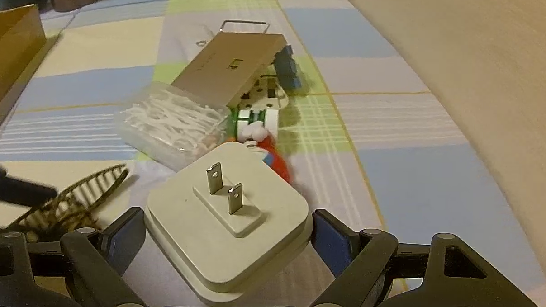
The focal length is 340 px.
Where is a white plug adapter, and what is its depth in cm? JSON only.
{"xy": [230, 223], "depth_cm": 11.7}
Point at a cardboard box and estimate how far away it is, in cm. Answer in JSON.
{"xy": [225, 70], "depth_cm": 29.0}
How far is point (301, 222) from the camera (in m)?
0.12
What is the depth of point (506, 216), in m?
0.19
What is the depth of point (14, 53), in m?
0.37
